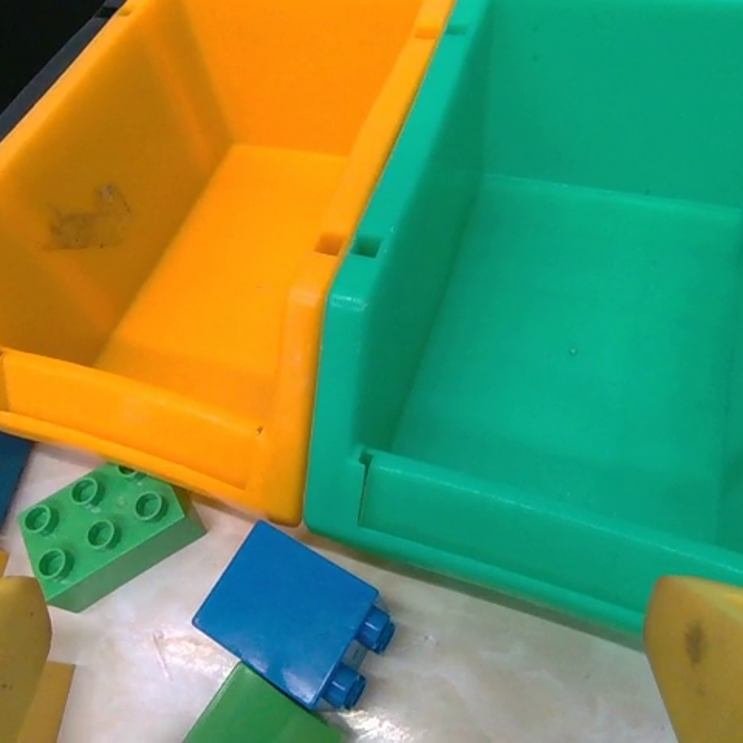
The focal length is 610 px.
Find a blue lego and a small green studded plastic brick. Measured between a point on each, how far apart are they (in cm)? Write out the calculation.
Blue lego: at (290, 612), depth ≈ 15.3 cm
Small green studded plastic brick: at (93, 534), depth ≈ 18.3 cm
Difference across the image ≈ 6.3 cm
Depth difference = 18.3 − 15.3 = 3.0 cm
Straight-line distance = √(difference across the image² + depth difference²) = √(6.3² + 3.0²) = 7.0 cm
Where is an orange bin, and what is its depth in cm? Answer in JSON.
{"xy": [143, 251], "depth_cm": 25.0}
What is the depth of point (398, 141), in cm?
16.5
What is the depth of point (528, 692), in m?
0.16
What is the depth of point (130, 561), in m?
0.18
